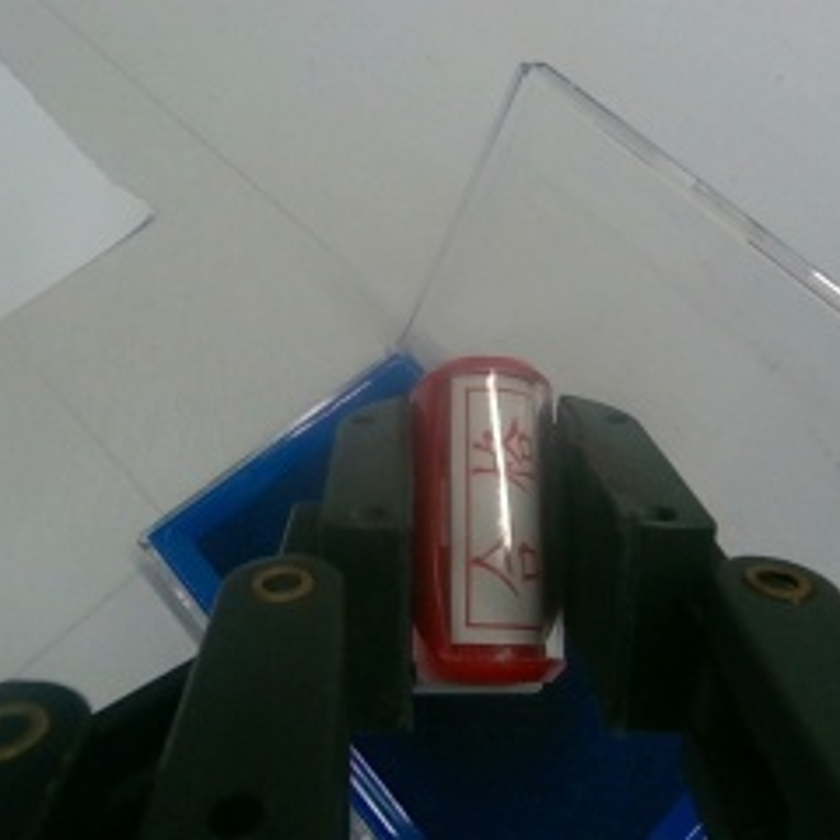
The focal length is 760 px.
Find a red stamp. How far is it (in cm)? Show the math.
Location: (481, 516)
Endpoints: (483, 358), (488, 687)
Size in the image = sqrt((488 - 483)^2 + (687 - 358)^2) = 329 px
Physical size ≈ 4.0 cm
Distance from the camera = focal length * physical size / size in the image = 760 * 4.0 / 329 = 9.2 cm
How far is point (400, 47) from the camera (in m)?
0.287
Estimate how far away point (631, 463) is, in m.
0.085
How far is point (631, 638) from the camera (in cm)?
7.5
